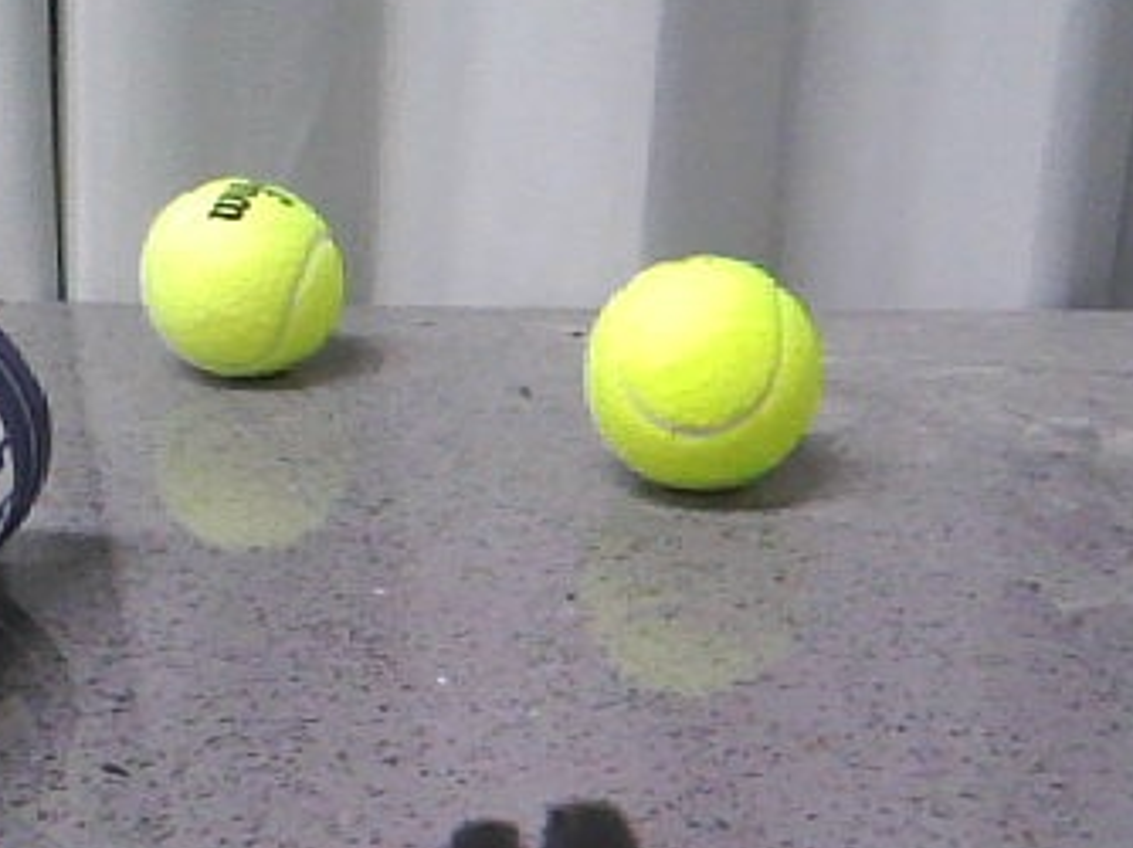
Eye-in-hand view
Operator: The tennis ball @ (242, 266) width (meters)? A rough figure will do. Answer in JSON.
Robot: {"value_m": 0.07}
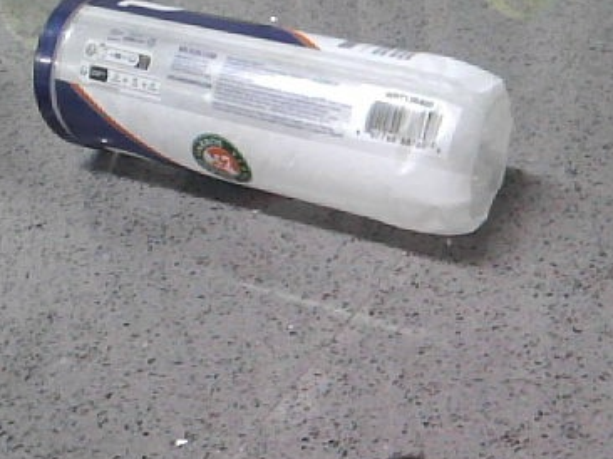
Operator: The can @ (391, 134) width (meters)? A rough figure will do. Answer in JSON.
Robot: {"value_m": 0.07}
